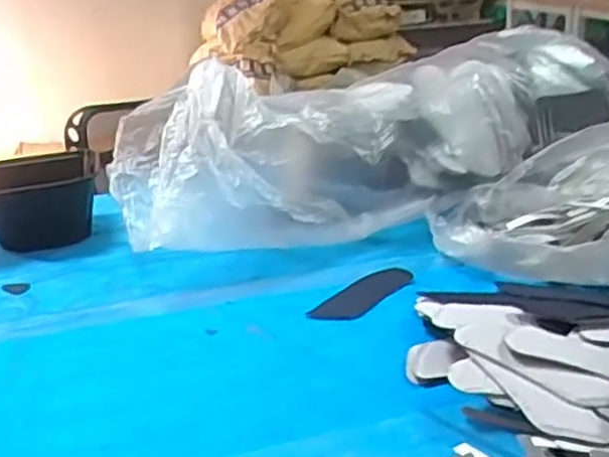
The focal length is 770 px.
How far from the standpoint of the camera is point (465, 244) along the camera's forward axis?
0.785 meters

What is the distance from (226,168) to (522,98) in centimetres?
33.8

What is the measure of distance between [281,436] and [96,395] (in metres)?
0.169

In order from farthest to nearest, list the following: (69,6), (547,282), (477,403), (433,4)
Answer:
(69,6)
(433,4)
(547,282)
(477,403)

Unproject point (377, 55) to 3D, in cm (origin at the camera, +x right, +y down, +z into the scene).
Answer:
(22.0, -51.7, 231.0)

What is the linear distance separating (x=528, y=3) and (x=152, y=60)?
127.2 cm

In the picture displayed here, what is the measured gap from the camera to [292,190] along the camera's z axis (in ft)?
3.450

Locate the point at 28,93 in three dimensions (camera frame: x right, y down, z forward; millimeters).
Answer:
(-980, -481, 2704)

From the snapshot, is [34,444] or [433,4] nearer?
[34,444]

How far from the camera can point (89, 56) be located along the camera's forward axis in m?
2.649

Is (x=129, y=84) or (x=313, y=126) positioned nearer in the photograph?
(x=313, y=126)

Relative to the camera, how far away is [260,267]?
0.873 metres

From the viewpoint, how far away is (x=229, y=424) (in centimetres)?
62.2

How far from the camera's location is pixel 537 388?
1.920ft

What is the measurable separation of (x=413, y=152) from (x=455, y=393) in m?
0.327

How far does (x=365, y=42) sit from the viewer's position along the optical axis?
232.5 cm

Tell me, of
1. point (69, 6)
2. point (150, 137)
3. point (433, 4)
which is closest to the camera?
point (150, 137)

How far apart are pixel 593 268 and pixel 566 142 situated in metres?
0.184

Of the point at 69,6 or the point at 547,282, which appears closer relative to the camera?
the point at 547,282

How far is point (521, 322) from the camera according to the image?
66.7cm

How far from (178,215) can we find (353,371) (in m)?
0.248

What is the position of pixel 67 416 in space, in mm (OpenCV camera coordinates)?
(-197, 156, 634)

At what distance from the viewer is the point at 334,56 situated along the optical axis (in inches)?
92.75
